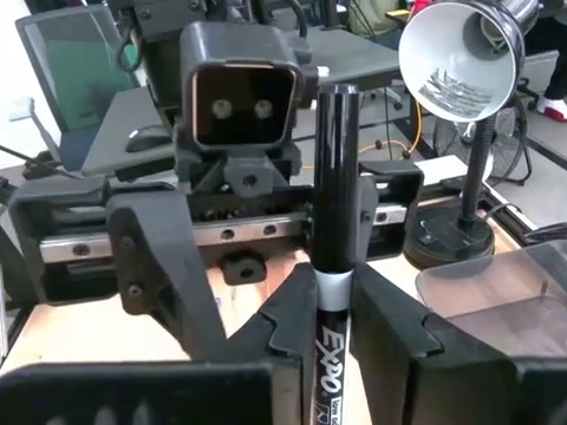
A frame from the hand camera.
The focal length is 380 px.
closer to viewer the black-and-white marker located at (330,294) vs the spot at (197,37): the black-and-white marker located at (330,294)
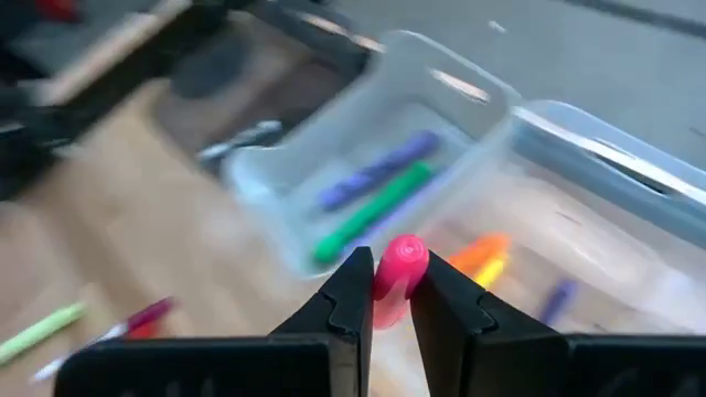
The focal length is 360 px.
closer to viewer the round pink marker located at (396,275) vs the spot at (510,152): the round pink marker located at (396,275)
